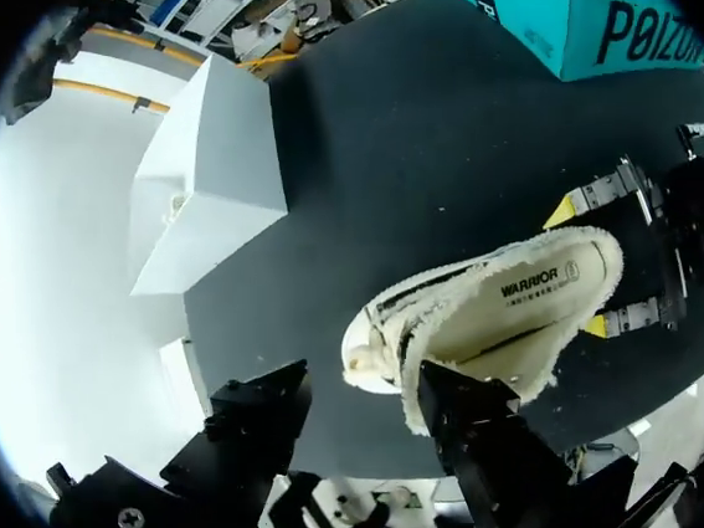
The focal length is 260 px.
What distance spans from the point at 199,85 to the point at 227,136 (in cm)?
20.4

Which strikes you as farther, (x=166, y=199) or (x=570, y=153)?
(x=166, y=199)

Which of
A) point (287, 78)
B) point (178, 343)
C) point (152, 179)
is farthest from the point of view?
point (178, 343)

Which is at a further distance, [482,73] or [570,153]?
[482,73]

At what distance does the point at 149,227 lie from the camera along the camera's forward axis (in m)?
0.475

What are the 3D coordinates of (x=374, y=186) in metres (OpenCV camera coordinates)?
(0.024, -0.085, 0.279)

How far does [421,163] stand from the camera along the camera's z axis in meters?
0.252

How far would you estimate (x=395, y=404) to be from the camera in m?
0.256

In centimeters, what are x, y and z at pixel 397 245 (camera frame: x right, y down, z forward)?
(4.7, -1.9, 26.3)

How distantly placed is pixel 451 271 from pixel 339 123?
23.3 centimetres

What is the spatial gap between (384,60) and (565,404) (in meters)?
0.460

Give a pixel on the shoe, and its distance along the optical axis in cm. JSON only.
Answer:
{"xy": [493, 316], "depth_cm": 19.2}

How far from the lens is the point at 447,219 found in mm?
238

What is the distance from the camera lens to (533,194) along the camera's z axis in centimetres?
19.4

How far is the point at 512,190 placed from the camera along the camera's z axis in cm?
20.5

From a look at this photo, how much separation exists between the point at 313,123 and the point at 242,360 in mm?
385

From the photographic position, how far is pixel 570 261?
15.7cm

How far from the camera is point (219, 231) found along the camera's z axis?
0.320 metres
